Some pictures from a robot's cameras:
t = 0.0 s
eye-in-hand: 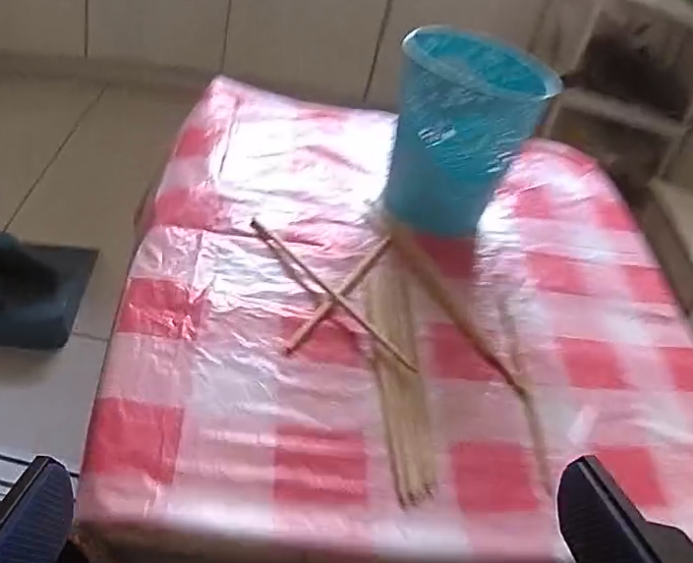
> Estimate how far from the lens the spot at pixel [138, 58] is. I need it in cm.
139.7
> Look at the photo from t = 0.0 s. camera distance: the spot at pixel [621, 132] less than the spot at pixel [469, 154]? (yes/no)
No.
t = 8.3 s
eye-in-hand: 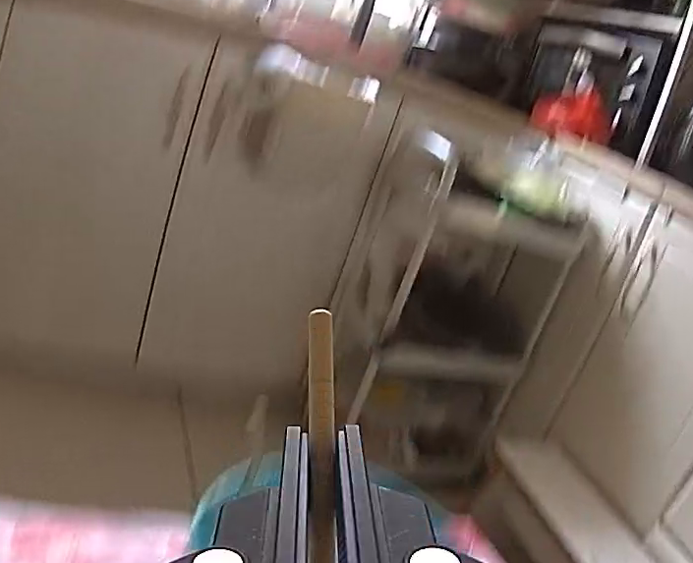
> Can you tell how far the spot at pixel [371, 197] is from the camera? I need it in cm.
117.4
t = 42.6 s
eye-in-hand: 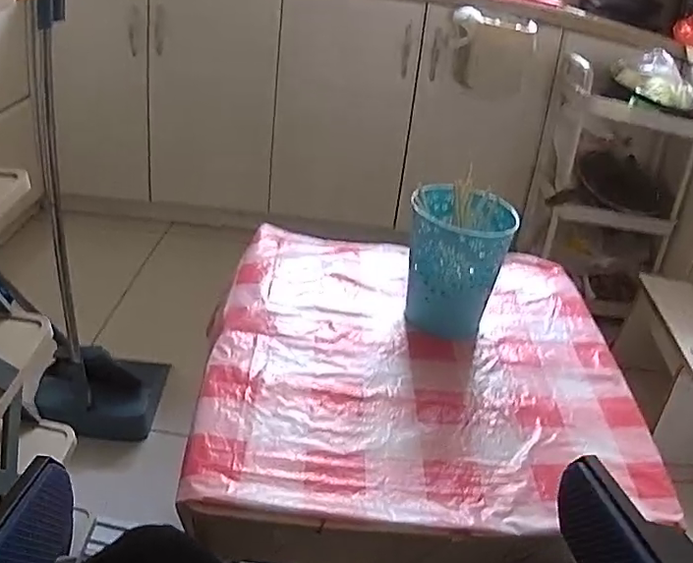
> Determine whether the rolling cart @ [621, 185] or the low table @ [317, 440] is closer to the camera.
low table
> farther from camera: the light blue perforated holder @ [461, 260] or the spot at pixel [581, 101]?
spot at pixel [581, 101]
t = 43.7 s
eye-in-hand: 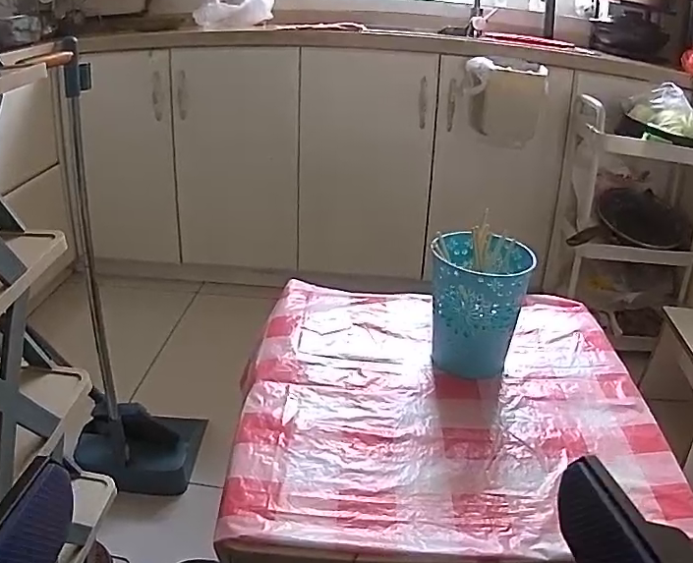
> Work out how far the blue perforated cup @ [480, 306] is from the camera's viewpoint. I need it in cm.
70.9
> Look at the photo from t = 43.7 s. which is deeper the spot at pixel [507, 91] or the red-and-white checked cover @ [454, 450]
spot at pixel [507, 91]
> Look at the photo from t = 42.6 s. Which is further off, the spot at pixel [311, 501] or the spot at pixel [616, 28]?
spot at pixel [616, 28]
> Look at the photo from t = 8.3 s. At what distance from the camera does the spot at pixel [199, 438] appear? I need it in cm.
115.1
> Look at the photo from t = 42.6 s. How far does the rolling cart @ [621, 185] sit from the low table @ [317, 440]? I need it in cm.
124.6
